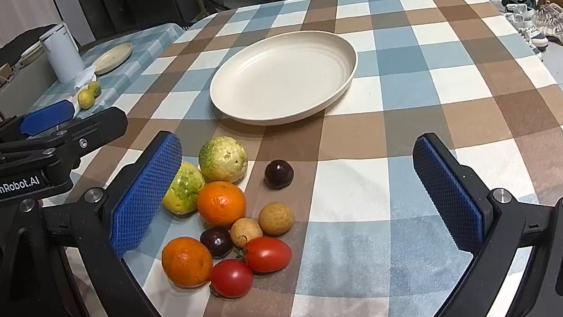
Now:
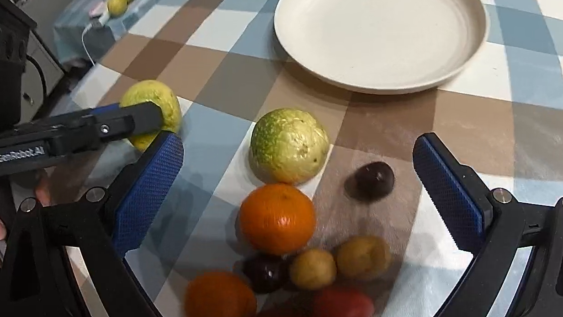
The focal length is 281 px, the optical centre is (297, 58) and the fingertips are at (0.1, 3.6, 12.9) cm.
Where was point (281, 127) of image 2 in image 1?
[214, 144]
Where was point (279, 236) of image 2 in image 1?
[223, 208]
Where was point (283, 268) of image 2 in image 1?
[227, 236]
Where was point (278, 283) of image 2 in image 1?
[225, 248]
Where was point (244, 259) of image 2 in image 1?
[200, 234]
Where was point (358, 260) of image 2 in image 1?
[276, 222]
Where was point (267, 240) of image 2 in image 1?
[216, 211]
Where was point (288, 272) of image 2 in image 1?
[230, 237]
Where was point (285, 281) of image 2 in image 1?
[230, 245]
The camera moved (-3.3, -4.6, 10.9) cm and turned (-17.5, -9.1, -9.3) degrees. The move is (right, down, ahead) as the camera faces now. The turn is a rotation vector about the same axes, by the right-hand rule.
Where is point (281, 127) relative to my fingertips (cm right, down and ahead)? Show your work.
Same point in image 1: (214, 144)
Lens distortion: too large to triangulate
Depth by eye ≈ 15.2 cm
Right of the camera = (x − centre x) × depth ÷ focal length = (281 − 297) × 15.2 ÷ 281 = -0.9 cm
Down from the camera = (y − centre y) × depth ÷ focal length = (127 − 58) × 15.2 ÷ 281 = 3.7 cm
Offset = (right, down, depth) − fingertips = (-0.9, 3.7, 15.2) − (0.1, 3.6, 12.9) = (-1.0, 0.1, 2.3) cm
Is that point where the fingertips would close? no
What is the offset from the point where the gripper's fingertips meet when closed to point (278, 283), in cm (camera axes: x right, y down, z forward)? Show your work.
Same point in image 1: (225, 248)
Lens distortion: too large to triangulate
Depth by eye ≈ 11.4 cm
Right of the camera ≈ -1.0 cm
Down from the camera ≈ 12.0 cm
Offset = (right, down, depth) − fingertips = (-1.0, 12.0, 11.4) − (0.1, 3.6, 12.9) = (-1.1, 8.4, -1.5) cm
Is that point where the fingertips would close? no
